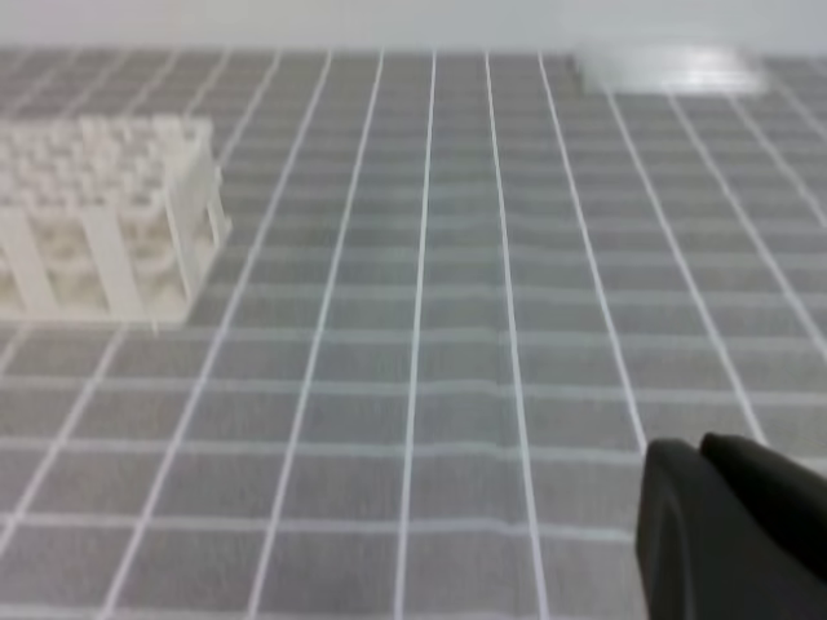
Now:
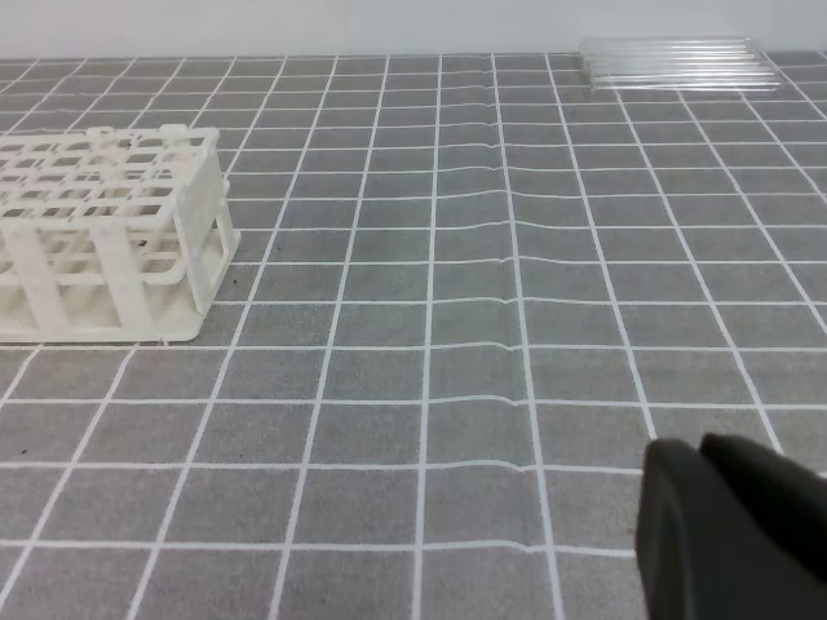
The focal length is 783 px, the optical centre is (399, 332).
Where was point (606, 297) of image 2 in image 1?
[594, 291]
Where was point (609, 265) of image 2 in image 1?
[597, 260]
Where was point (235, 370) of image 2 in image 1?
[224, 354]
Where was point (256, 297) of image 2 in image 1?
[245, 286]
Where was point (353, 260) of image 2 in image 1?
[344, 251]
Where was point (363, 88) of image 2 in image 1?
[357, 83]
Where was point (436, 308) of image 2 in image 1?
[425, 299]
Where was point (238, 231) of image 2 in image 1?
[229, 222]
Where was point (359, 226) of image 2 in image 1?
[351, 218]
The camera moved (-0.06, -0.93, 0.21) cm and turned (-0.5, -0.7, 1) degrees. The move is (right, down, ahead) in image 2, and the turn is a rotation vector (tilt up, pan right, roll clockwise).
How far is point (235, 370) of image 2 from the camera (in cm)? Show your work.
In image 1: (224, 354)
Lens distortion: small
With the camera's turn undone = (224, 354) rotated by (0.5, 0.7, -1) degrees = (234, 350)
Shift in y = 350 - 370 = -20 px
Pixels from centre = 350 - 332 = 18 px
Depth = (focal length * move down - pixels from centre * move ahead) / shift = (783 * (-0.93) - 18 * 0.21) / (-20) = (-728.19 - 3.78) / (-20) = -731.97 / (-20) = 36.6 cm
